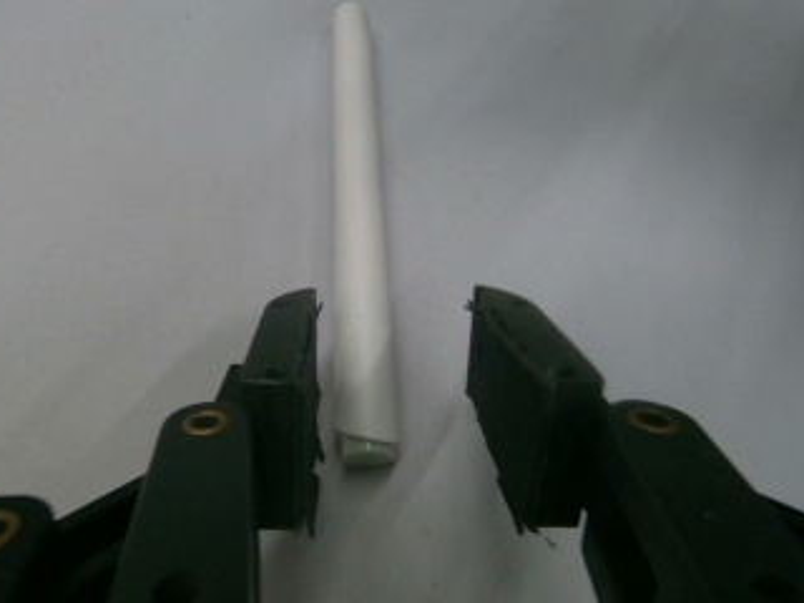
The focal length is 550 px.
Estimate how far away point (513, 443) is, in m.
0.080
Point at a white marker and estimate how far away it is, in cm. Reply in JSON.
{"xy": [365, 368], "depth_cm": 11.6}
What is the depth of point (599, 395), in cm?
7.0
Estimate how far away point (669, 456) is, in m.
0.061
